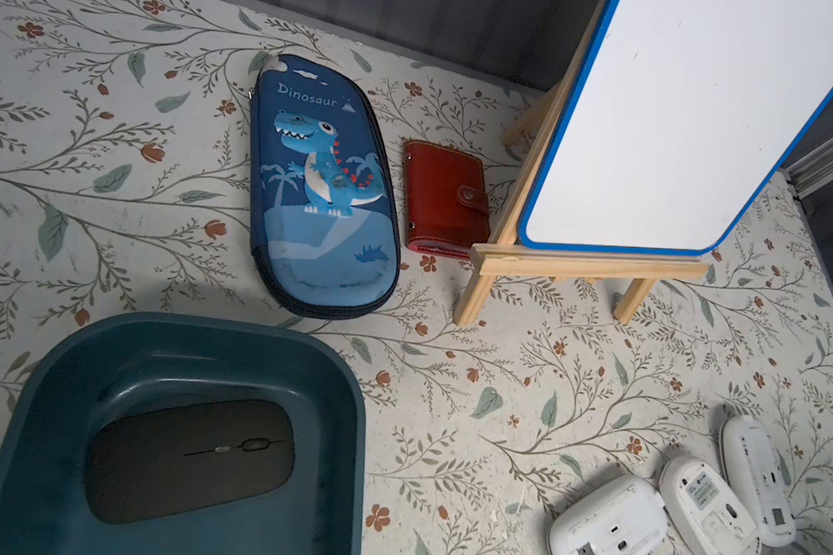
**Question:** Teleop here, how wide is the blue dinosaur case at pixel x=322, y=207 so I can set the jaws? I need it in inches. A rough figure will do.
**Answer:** 4in.

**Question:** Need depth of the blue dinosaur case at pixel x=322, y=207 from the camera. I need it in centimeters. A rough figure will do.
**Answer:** 34cm.

